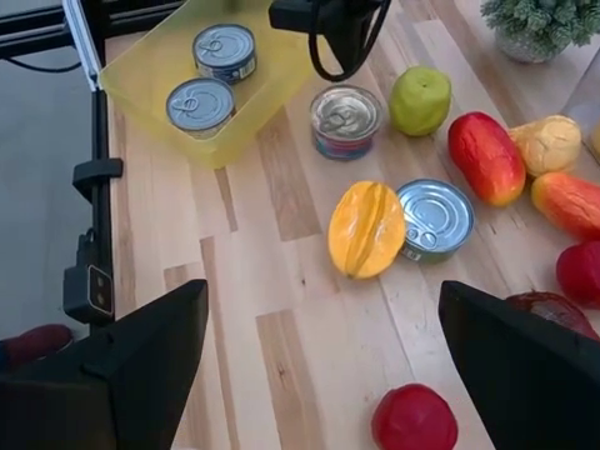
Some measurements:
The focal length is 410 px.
Would the gripper fingertips overshoot the tin @ (345, 106) given a forward move of 770 mm? (yes/no)

Yes

Is the red fruit @ (415, 425) at a distance of more than 600 mm from the gripper's fingertips, in a straight line? (yes/no)

No

Look at the red fruit @ (415, 425). Is the green apple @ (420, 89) farther from the camera than that, or closer?

Farther

